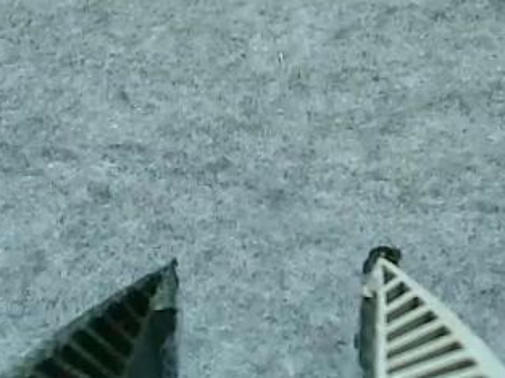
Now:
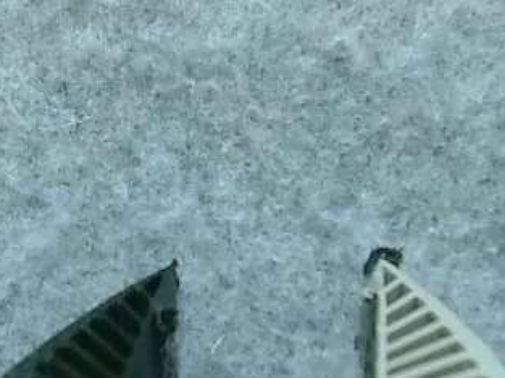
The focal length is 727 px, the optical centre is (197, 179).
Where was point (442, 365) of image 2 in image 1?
on the gripper
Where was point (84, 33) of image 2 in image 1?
out of view
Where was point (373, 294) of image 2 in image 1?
on the gripper
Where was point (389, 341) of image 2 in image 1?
on the gripper
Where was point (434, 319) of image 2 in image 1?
on the gripper
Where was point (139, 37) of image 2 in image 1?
out of view
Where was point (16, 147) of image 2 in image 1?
out of view
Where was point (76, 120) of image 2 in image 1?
out of view
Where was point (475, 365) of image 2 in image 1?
on the gripper
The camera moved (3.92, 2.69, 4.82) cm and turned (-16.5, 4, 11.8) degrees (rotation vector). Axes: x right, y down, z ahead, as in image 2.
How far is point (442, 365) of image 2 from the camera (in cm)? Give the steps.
In image 1: it moves with the camera, so can't triangulate
Estimated depth ~ 9.6 cm
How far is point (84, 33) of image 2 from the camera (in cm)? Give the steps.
In image 1: out of view, so can't triangulate
Estimated depth ~ 14.5 cm
